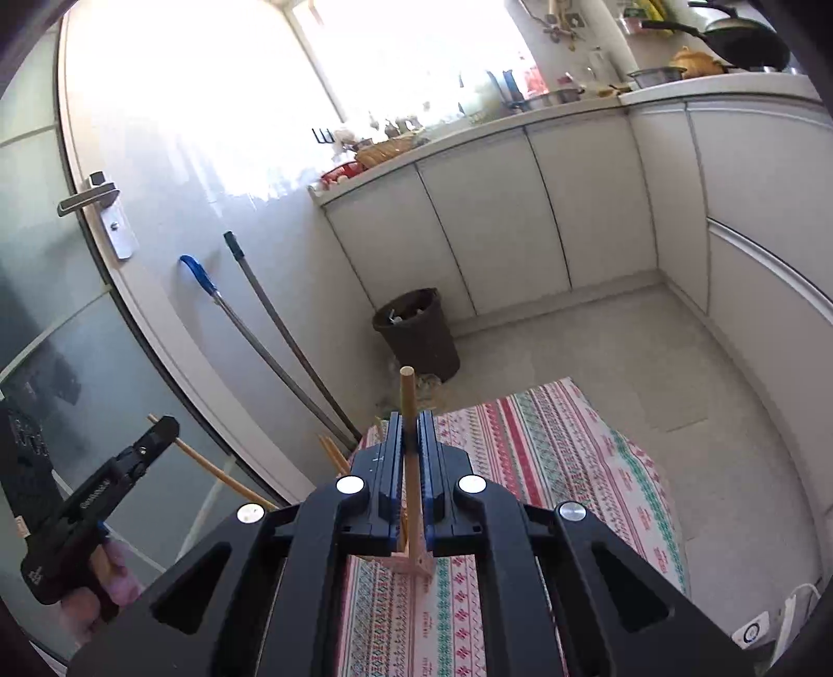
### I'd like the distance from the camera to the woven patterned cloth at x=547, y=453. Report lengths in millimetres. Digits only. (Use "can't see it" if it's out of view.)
451

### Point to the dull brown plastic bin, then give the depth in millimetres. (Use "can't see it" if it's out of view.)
x=419, y=334, 1044 mm

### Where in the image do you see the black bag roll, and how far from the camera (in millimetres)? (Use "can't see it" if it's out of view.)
can't see it

